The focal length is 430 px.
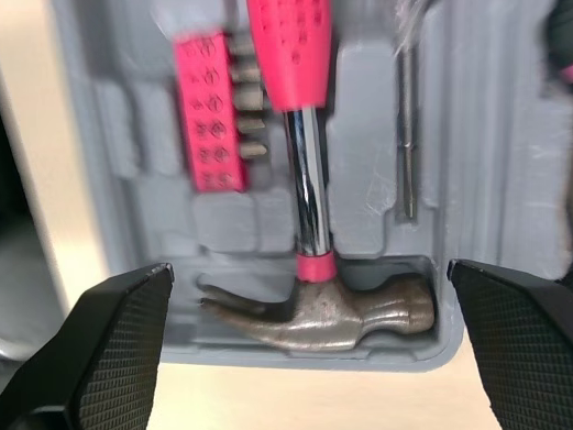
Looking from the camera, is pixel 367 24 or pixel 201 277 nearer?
pixel 367 24

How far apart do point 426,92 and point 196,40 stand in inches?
2.81

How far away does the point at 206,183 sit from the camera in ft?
0.483

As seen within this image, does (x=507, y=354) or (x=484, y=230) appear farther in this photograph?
(x=484, y=230)

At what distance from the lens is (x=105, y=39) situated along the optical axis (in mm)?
143

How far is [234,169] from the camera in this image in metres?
0.143

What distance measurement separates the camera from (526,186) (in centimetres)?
13.3

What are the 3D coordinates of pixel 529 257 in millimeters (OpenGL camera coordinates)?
(76, -14, -138)

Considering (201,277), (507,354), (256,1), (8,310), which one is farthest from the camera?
(8,310)

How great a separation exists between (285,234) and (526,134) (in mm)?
80

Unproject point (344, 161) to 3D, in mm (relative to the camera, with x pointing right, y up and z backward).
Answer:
(19, 17, -140)

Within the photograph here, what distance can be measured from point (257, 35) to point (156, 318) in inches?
3.26

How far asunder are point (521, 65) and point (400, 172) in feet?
0.141

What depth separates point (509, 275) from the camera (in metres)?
0.083

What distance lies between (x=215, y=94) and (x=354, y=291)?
0.082 metres

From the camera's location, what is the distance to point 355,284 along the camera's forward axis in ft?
0.504

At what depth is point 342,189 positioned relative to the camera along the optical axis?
0.470ft

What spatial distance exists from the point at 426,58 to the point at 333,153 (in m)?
0.038

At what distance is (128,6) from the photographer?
0.467ft

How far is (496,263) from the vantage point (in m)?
0.138

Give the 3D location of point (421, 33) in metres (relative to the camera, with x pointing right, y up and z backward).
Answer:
(0.039, 0.052, -0.127)

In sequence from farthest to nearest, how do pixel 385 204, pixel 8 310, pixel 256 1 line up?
1. pixel 8 310
2. pixel 385 204
3. pixel 256 1

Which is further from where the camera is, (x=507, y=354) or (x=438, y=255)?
(x=438, y=255)
